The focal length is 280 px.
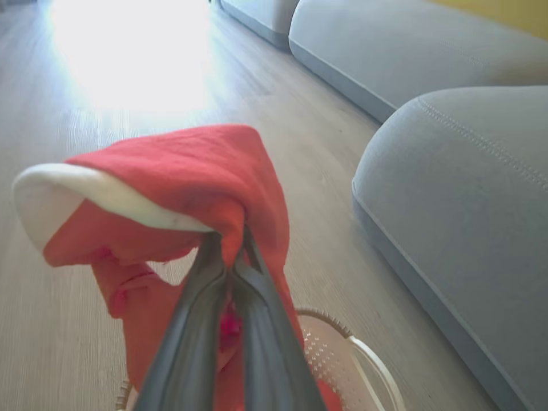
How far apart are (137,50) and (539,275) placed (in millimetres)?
1683

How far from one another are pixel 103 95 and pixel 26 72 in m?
0.45

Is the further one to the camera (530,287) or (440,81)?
(440,81)

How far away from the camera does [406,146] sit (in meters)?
0.52

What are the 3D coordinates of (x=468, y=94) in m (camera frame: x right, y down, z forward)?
(0.325, -0.186, 0.497)

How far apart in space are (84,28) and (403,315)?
2.15 m

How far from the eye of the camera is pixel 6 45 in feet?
4.01

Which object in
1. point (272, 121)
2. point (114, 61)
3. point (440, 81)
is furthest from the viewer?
point (114, 61)

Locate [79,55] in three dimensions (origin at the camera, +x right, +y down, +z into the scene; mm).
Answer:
(-954, -740, 1231)

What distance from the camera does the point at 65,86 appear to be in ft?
3.29

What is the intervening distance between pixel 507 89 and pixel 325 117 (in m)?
0.64

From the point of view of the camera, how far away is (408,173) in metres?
0.52

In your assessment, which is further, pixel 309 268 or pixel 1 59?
pixel 1 59

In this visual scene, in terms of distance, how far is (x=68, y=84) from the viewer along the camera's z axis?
101.9 cm

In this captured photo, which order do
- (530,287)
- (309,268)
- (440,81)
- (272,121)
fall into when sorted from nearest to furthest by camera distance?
(530,287) → (309,268) → (440,81) → (272,121)

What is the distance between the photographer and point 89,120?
86.8 centimetres

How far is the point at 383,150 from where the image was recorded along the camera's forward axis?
56.0cm

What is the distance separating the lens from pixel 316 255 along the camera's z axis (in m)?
0.65

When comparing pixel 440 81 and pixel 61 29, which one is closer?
pixel 440 81

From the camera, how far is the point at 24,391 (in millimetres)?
374

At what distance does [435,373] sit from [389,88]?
32.76 inches

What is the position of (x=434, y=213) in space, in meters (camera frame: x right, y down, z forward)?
(0.254, 0.013, 0.482)

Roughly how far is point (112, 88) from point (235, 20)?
4.257 ft
